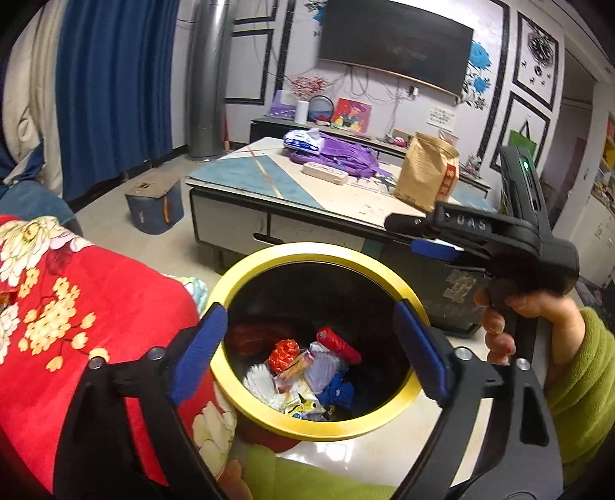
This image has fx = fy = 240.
In this picture, how far from the camera is the yellow-rimmed bin seen at (246, 269)? Tell me briefly. -> Close to 30.6 centimetres.
Checking: how far is the point at (460, 71) from my camera right now? Answer in a sentence. -> It's 123.7 centimetres away.
How far do you reckon the yellow-rimmed bin seen at (246, 269) is from the point at (303, 96)? Tell me briefly. -> Close to 190.7 centimetres.
